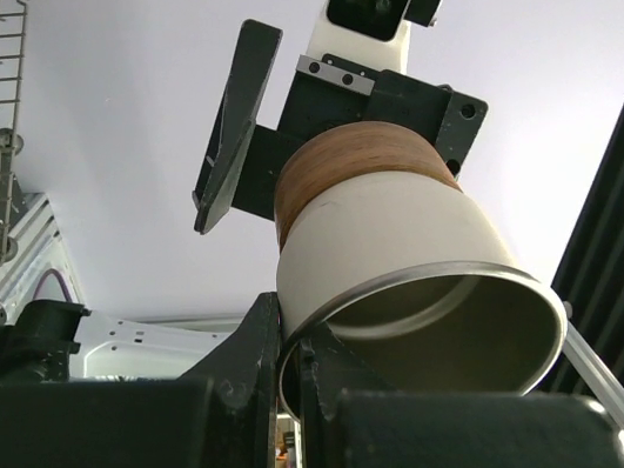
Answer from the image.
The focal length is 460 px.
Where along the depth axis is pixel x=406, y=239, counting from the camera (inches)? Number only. 4.4
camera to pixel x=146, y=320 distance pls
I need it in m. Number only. 0.909
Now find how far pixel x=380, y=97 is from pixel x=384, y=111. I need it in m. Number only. 0.008
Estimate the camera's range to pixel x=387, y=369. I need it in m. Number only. 0.085
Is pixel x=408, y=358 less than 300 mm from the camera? yes
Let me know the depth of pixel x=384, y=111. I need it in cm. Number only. 25.7
